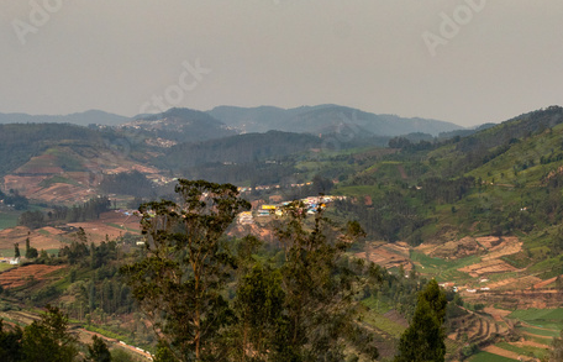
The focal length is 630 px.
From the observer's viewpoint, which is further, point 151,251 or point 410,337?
point 151,251

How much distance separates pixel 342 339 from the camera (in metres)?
41.2

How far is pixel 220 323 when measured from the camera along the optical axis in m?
40.5

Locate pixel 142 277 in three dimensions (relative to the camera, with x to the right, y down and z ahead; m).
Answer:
(-7.91, 5.83, 40.41)

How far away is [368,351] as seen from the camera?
4050 centimetres

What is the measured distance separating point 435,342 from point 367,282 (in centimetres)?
646

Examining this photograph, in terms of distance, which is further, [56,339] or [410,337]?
[56,339]

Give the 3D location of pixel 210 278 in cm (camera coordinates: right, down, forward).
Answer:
(-405, 609, 4077)

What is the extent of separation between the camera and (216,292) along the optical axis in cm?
4097

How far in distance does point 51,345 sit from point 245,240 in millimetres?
14780

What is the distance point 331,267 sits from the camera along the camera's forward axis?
40356 mm

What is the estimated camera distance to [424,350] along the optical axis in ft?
117

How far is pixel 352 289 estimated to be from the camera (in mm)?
40245

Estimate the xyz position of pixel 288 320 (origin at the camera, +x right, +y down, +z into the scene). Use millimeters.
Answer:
(631, 8624, 39606)

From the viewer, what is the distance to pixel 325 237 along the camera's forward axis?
4036 centimetres

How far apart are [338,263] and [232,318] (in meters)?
7.53

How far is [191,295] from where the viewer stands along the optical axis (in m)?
40.6

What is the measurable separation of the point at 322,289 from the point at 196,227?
8528mm

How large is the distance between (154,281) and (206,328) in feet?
14.0

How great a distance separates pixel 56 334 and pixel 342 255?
766 inches
